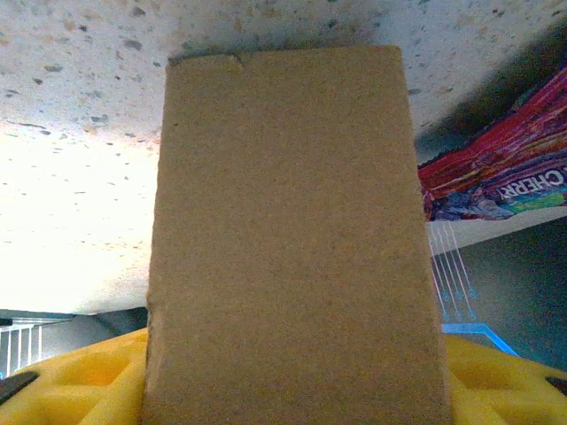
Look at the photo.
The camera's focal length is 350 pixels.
Q: For the hand to aim right at the box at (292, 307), up or down according to its camera?
A. down
B. up
A: B
